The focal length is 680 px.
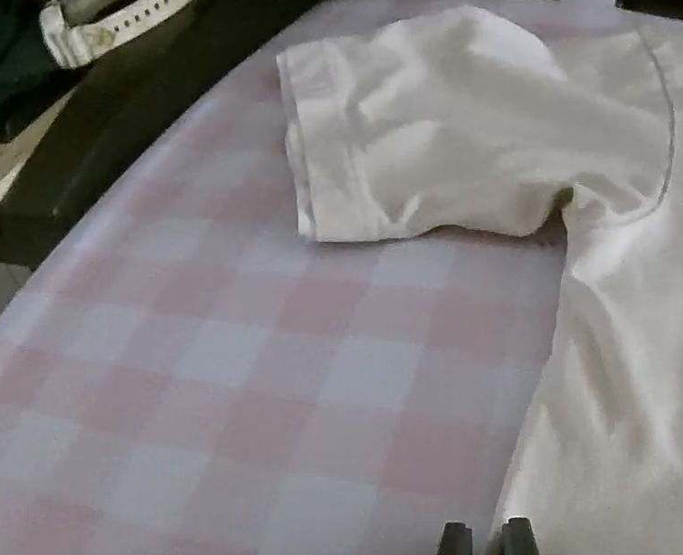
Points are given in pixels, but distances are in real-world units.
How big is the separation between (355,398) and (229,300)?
0.068 metres

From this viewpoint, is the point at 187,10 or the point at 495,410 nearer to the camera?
the point at 495,410

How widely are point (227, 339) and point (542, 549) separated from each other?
125mm

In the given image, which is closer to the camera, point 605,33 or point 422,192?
point 422,192

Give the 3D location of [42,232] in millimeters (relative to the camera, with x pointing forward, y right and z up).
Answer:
(309, -147, 26)

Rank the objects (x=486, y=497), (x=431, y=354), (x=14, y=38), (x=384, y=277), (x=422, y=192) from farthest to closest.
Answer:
1. (x=14, y=38)
2. (x=422, y=192)
3. (x=384, y=277)
4. (x=431, y=354)
5. (x=486, y=497)

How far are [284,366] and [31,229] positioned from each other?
0.575 ft

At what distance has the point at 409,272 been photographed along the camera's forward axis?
0.241 m

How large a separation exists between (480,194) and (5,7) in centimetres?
33.5

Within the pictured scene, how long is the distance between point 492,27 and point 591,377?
0.733 feet

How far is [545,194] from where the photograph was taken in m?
0.249

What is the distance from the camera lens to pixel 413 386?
7.96 inches

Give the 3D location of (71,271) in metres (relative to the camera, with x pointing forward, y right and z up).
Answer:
(0.277, -0.118, 0.006)

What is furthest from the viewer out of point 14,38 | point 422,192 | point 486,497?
point 14,38

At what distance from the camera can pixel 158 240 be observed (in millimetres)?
281

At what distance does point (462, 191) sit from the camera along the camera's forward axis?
0.869 feet

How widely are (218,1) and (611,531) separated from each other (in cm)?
36.1

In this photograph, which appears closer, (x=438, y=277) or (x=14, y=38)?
(x=438, y=277)

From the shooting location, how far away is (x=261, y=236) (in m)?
0.270

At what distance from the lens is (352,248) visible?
10.06 inches

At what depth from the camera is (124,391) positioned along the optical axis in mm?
221

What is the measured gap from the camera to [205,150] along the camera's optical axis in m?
0.330

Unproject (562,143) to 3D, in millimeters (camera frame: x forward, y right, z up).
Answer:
(291, 97, 62)
